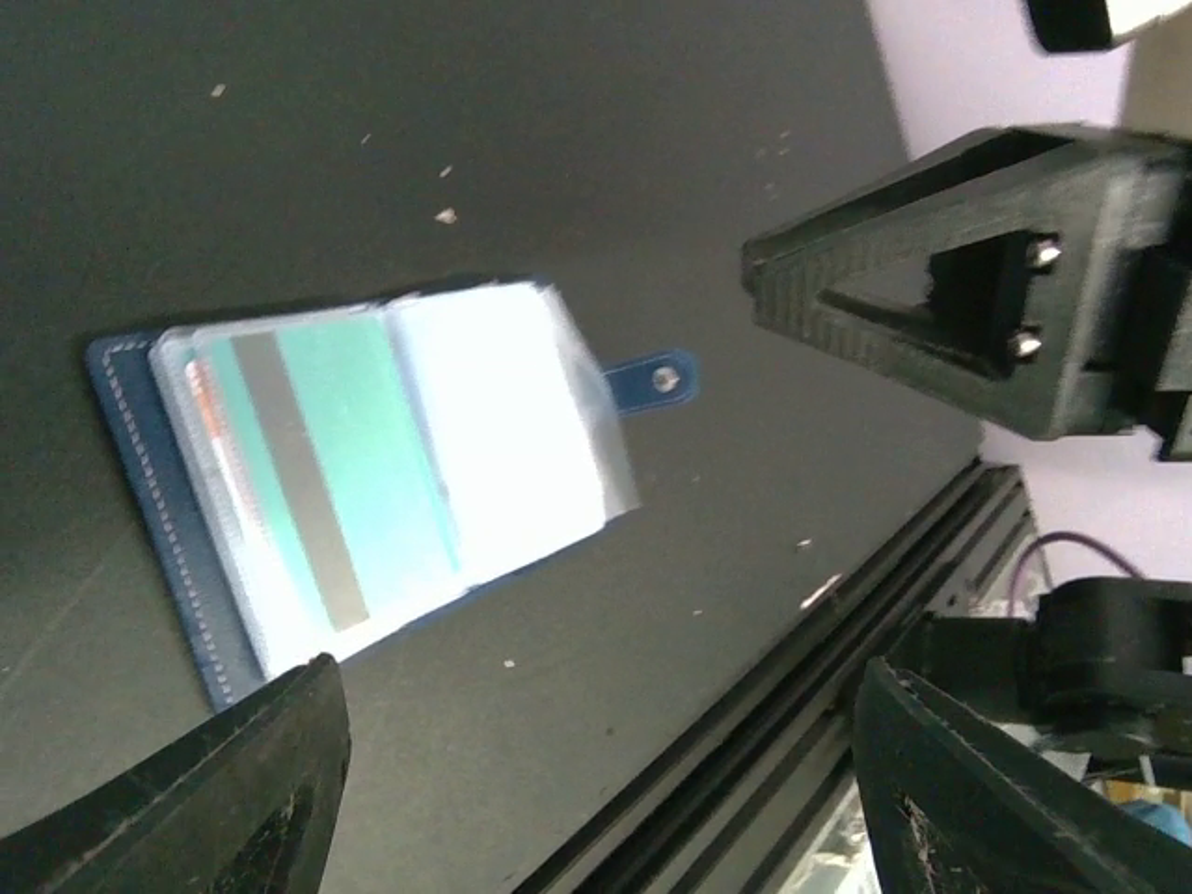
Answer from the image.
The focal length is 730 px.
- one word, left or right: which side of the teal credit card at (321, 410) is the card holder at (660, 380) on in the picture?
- right
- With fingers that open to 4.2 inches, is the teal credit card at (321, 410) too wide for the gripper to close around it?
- nope
